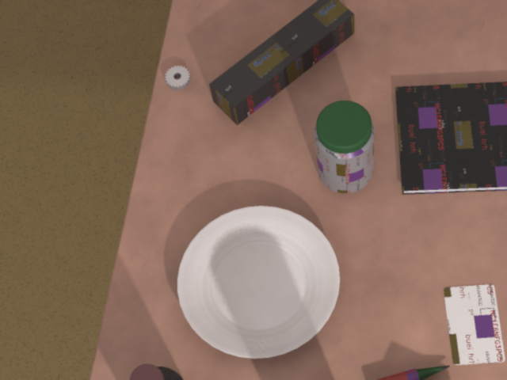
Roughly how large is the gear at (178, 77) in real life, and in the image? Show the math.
Physical span ≈ 3.0 cm
Opposite edges: (166, 83), (189, 73)
Span in the image = sqrt((189 - 166)^2 + (83 - 73)^2) = 25 px
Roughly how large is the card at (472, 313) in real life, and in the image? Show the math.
Physical span ≈ 8.4 cm
Opposite edges: (469, 286), (479, 363)
Span in the image = sqrt((479 - 469)^2 + (363 - 286)^2) = 78 px
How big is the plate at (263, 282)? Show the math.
Physical span ≈ 17.4 cm
Opposite edges: (177, 282), (339, 282)
Span in the image = 339 - 177 = 162 px
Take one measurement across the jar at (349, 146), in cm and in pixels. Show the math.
Physical span ≈ 6.1 cm
Opposite edges: (315, 146), (373, 146)
Span in the image = 373 - 315 = 58 px
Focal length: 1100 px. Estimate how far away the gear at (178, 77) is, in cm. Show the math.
Distance from the camera = focal length * physical span / span in the image = 1100 * 3.0 / 25 = 132.0 cm
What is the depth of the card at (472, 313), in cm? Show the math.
Distance from the camera = focal length * physical span / span in the image = 1100 * 8.4 / 78 = 118.5 cm
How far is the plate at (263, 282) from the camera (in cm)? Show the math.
Distance from the camera = focal length * physical span / span in the image = 1100 * 17.4 / 162 = 118.1 cm
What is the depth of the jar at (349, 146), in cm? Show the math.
Distance from the camera = focal length * physical span / span in the image = 1100 * 6.1 / 58 = 115.7 cm
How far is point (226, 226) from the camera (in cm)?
122.2
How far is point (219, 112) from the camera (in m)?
1.307
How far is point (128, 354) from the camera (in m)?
1.185
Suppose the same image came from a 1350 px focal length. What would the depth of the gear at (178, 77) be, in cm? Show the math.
Distance from the camera = focal length * physical span / span in the image = 1350 * 3.0 / 25 = 162.0 cm
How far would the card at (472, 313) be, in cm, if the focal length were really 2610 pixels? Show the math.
Distance from the camera = focal length * physical span / span in the image = 2610 * 8.4 / 78 = 281.1 cm
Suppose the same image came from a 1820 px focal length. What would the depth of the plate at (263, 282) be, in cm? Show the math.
Distance from the camera = focal length * physical span / span in the image = 1820 * 17.4 / 162 = 195.5 cm
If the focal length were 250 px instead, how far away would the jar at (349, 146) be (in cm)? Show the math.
Distance from the camera = focal length * physical span / span in the image = 250 * 6.1 / 58 = 26.3 cm
